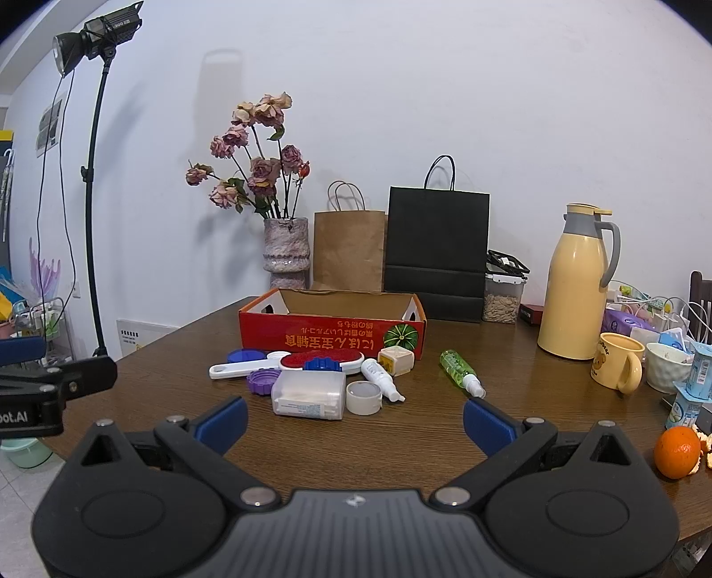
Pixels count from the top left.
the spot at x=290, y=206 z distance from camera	0.941 meters
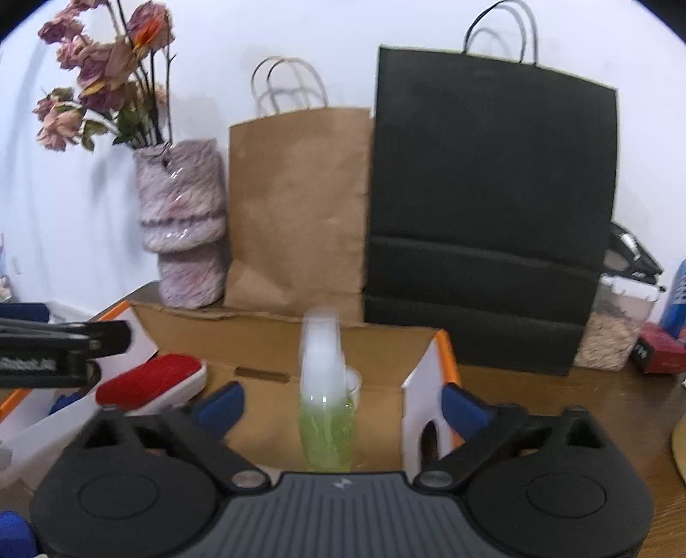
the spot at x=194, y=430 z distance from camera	0.073 meters
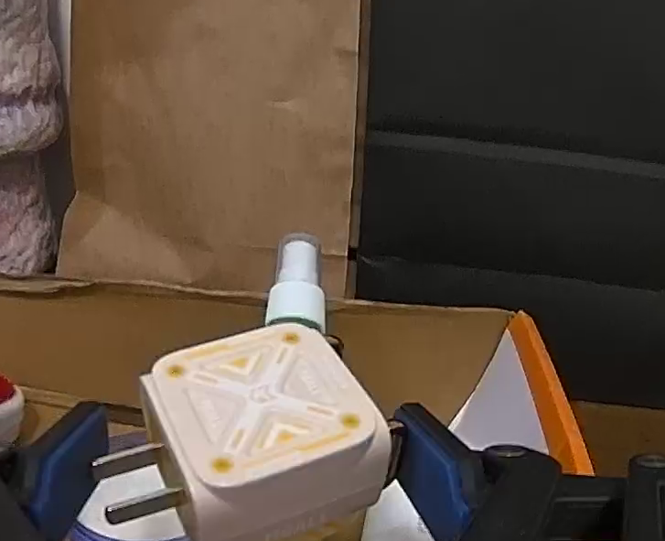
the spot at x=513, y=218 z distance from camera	0.326 meters
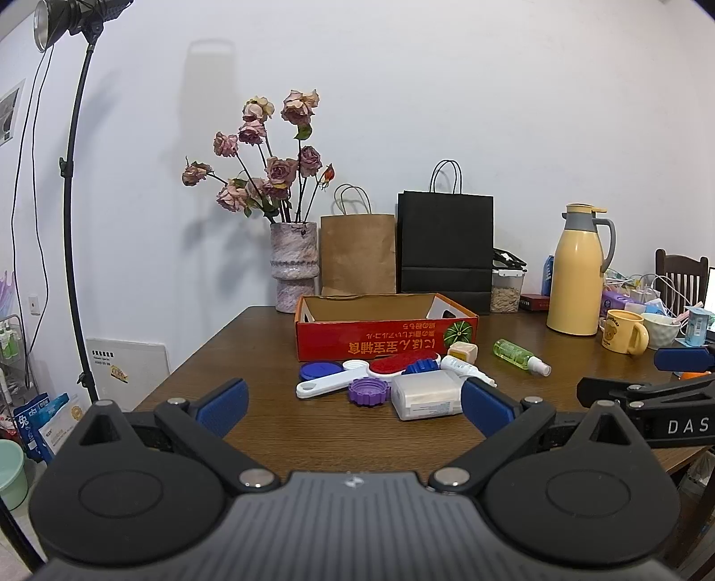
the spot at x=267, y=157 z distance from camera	0.895 meters
